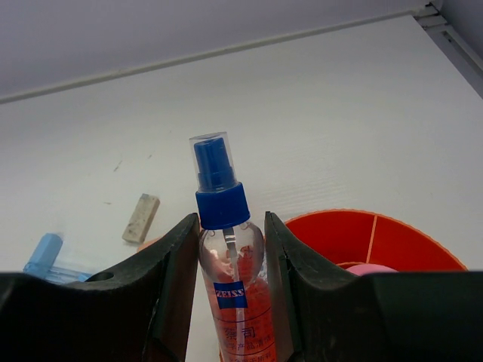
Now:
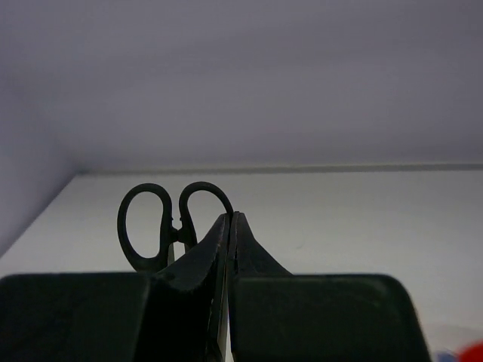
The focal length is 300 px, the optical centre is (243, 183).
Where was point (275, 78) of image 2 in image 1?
out of view
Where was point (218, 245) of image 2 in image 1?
on the gripper
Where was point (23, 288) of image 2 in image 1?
on the gripper
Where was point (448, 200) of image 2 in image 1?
[274, 78]
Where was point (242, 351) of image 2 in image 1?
on the gripper
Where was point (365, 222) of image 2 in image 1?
[183, 127]
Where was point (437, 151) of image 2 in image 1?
[262, 28]
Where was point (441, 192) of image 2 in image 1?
[266, 72]
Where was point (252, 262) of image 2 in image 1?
on the gripper
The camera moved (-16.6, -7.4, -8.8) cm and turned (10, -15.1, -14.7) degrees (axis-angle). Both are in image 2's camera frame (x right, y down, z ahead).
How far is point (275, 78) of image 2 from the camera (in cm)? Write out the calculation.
Match in image 1: out of view, so can't triangulate
Estimated depth: about 56.9 cm
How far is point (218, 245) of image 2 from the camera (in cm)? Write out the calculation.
Match in image 1: it moves with the camera, so can't triangulate
Estimated depth: about 10.2 cm
